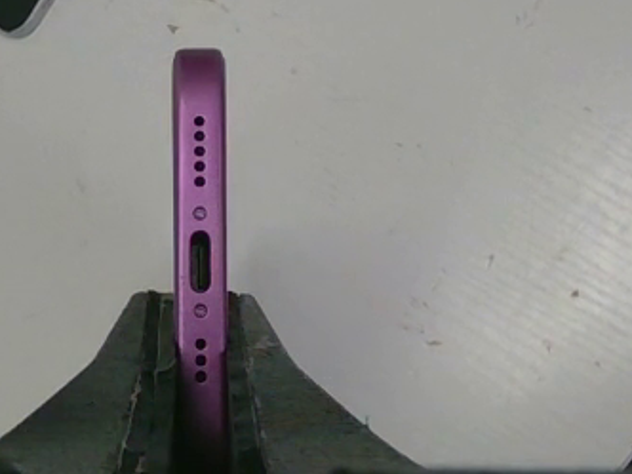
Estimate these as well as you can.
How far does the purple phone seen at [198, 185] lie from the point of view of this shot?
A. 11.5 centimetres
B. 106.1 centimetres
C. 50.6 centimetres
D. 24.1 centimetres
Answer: A
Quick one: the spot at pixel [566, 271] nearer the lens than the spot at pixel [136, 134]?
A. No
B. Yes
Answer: B
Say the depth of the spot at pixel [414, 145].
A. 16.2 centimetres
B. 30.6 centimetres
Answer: B
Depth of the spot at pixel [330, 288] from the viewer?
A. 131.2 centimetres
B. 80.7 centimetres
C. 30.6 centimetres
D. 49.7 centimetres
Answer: C
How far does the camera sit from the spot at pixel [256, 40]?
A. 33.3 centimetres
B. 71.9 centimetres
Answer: A
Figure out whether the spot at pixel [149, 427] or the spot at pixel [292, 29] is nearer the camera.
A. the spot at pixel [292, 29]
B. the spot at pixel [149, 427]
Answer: B
